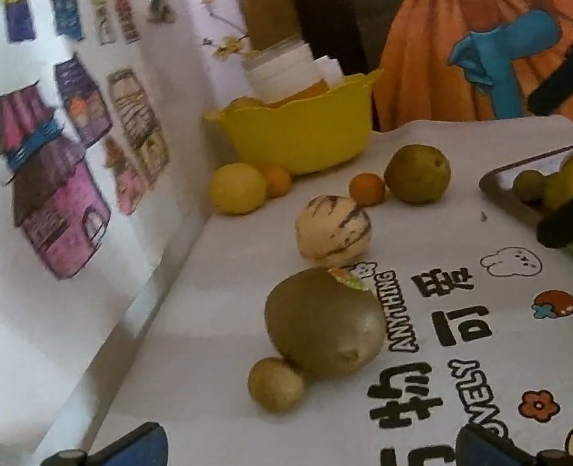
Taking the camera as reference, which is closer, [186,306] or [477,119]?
[186,306]

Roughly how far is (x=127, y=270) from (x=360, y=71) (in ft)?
2.280

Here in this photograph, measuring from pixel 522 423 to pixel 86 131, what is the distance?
11.72 inches

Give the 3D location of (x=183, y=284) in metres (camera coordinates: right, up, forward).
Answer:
(-0.084, -0.040, 0.359)

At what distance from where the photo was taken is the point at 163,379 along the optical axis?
250 mm

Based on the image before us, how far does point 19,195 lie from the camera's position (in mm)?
207

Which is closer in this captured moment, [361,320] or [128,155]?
[361,320]

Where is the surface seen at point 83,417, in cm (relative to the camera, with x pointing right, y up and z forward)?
(-11.3, -9.6, 21.5)

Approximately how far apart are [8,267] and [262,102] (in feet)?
1.328

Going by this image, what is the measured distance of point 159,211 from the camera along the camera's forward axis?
14.05 inches

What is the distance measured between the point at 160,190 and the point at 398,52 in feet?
2.070

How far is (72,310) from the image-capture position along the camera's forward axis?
0.722 ft

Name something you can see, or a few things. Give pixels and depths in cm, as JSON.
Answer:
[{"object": "small green fruit", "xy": [276, 385], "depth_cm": 19.4}, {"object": "big kiwi", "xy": [324, 324], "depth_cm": 19.7}, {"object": "printed mat", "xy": [478, 321], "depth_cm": 22.7}]

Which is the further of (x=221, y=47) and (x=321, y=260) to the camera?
(x=221, y=47)

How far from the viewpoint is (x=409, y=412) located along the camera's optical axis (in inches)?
7.21

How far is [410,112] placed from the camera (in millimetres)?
862

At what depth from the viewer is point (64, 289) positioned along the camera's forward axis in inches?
8.72

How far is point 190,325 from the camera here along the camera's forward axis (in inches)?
11.76
